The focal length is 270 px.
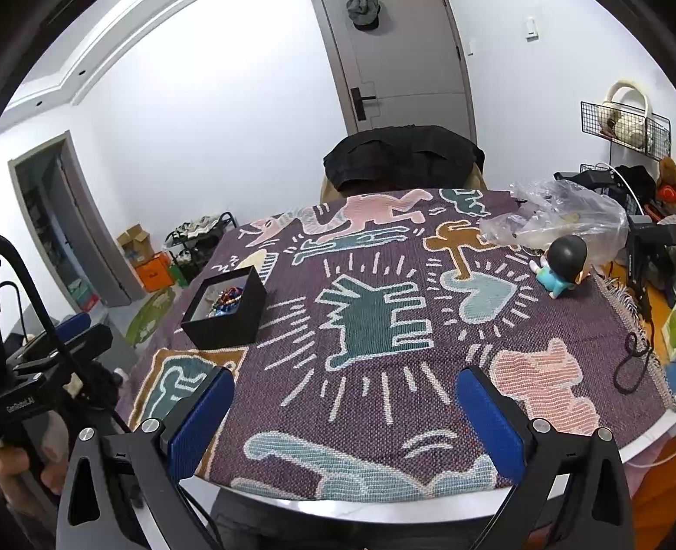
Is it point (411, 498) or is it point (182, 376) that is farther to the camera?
point (182, 376)

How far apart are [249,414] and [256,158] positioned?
6.078 feet

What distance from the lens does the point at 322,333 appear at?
0.344 meters

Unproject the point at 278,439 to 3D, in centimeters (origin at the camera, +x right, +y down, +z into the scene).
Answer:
(-6.2, 16.6, 23.1)

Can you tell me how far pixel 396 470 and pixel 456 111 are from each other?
195.4 cm

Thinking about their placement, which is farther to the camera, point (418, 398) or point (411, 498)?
point (418, 398)

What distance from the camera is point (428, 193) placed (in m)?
0.582

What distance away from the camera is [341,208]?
2.060ft

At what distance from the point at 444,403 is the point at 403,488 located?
9.3cm

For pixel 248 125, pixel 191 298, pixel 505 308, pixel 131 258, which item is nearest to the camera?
pixel 505 308

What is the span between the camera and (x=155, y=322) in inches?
73.54

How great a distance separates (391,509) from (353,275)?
337mm

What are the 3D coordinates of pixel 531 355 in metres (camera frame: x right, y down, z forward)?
(0.211, 0.084, 0.226)

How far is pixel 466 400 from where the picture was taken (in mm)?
93

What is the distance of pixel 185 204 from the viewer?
77.29 inches

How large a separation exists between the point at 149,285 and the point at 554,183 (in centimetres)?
312.0

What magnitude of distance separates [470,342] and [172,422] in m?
0.293

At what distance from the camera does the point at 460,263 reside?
0.392 m

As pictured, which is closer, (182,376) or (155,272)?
(182,376)

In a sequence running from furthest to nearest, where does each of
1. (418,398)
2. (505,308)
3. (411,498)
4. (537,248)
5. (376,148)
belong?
(376,148)
(537,248)
(505,308)
(418,398)
(411,498)

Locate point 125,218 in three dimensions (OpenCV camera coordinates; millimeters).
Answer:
(-2137, -606, 2025)

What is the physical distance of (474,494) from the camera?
14.3cm

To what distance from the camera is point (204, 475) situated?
0.201 m
